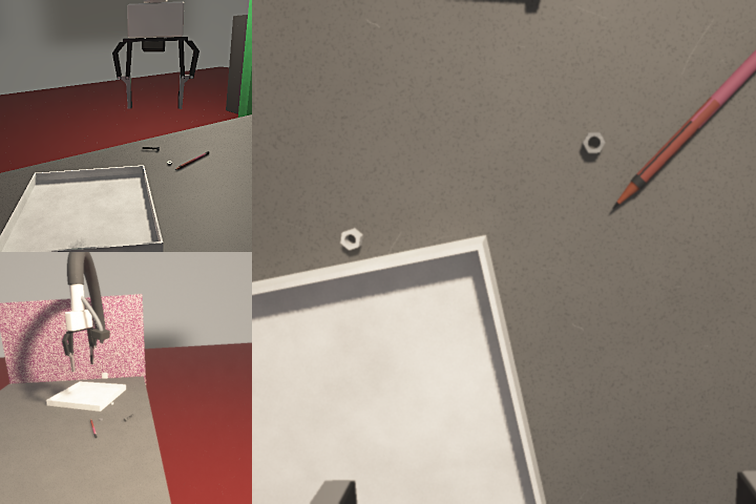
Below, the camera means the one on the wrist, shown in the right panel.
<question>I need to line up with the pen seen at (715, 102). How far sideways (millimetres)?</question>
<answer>right: 89 millimetres</answer>
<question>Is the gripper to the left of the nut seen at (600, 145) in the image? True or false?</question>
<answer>true</answer>
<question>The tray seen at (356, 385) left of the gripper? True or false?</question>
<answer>true</answer>
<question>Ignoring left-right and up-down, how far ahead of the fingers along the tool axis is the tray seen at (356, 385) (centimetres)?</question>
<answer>16.0 centimetres</answer>
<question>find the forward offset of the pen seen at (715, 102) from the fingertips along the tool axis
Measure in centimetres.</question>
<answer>14.6 centimetres</answer>
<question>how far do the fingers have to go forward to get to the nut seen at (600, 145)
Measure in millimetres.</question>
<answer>149 millimetres</answer>
